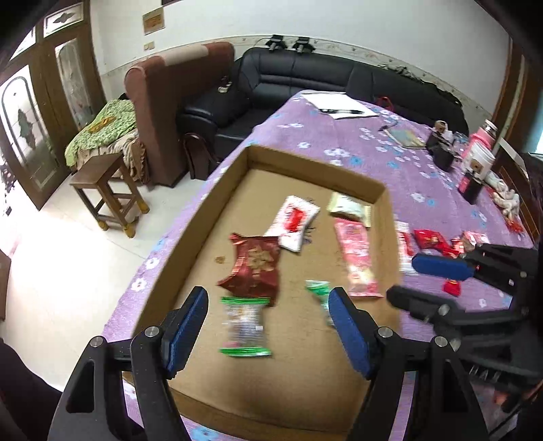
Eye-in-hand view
The nearer to the camera, of the pen at column 354, row 111 and the wooden stool at column 109, row 193, is the pen.
Comparing how far point column 91, row 276 and the shallow cardboard tray at column 315, row 166 are from the camera, the farther is point column 91, row 276.
The wooden stool at column 109, row 193 and point column 278, row 195 sit about 42.0 inches from each other.
The scene depth at point column 109, row 147 is 44.8 inches.
Between point column 371, row 278 and point column 212, row 144, the one lying at greater depth is point column 212, row 144.
Point column 290, row 140 sits 14.0 inches from the camera.
The Euclidean distance from point column 250, row 71 to the shallow cardboard tray at column 315, row 166 measures 56.0 inches.
Point column 278, row 195 appears at a camera distance of 10.4 inches.
